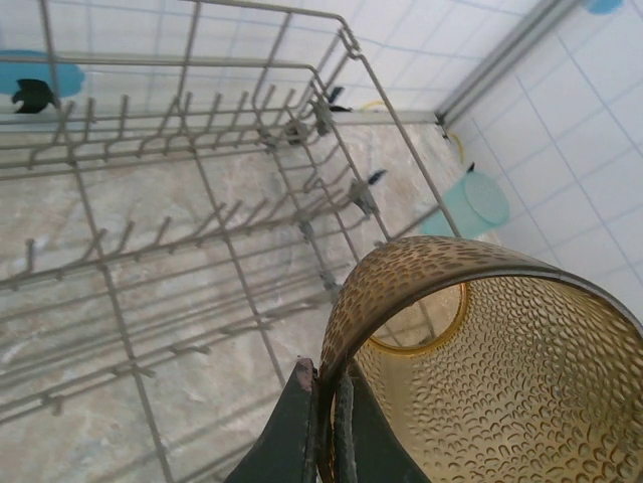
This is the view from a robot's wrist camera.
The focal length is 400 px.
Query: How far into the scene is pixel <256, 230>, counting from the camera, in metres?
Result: Close to 0.441 m.
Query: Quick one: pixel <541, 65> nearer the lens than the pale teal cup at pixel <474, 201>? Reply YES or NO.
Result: NO
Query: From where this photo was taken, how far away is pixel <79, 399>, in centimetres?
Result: Approximately 30.8 cm.
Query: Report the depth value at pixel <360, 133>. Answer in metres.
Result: Looks like 0.591 m.
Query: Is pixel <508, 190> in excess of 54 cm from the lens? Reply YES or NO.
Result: YES
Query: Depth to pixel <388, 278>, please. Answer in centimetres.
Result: It's roughly 10.3 cm from the lens.
